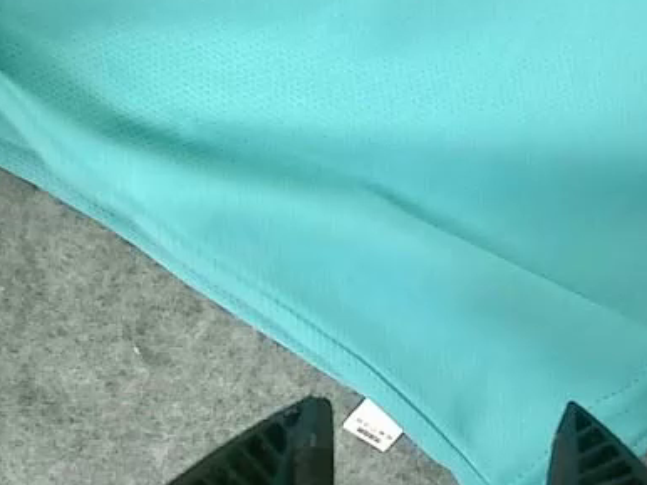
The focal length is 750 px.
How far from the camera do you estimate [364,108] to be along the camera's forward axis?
0.174 meters

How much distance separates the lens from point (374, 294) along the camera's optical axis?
18.6 cm

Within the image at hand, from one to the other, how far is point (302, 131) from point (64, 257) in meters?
0.070

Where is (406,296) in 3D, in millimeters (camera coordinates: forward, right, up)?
(186, 21, -13)

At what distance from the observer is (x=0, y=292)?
0.655 feet

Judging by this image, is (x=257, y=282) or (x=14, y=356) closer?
(x=257, y=282)

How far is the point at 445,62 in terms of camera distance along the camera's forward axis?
0.171m

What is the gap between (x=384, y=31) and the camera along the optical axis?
0.557 feet

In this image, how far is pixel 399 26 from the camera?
6.68 inches

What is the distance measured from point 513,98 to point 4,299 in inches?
5.36

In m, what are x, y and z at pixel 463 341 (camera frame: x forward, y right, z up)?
(0.186, 0.035, -0.025)

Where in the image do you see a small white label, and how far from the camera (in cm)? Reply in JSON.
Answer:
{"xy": [371, 430], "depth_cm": 20.3}

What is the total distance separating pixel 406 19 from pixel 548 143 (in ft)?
0.142

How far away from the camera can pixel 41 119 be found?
17.2cm

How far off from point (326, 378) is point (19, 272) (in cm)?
8.2

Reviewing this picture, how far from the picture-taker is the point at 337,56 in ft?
0.562

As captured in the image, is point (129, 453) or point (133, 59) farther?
point (129, 453)

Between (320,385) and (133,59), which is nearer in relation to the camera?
(133,59)
